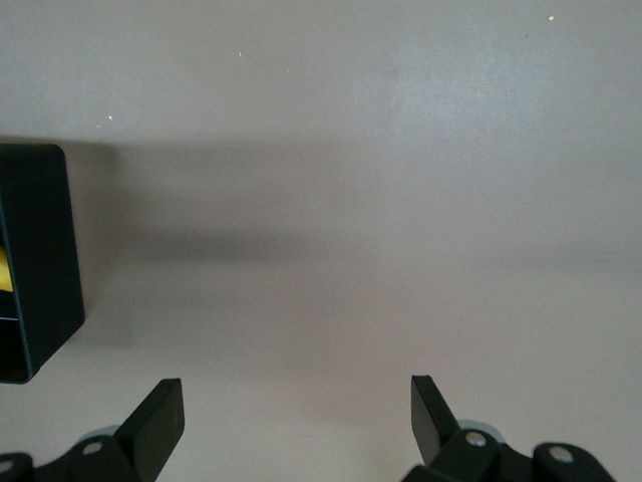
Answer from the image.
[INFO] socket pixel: no socket in view
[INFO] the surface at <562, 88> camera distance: 38.1 cm
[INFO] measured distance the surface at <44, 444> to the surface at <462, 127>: 69.3 cm
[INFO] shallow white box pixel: shallow white box not visible
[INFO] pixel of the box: <35, 261>
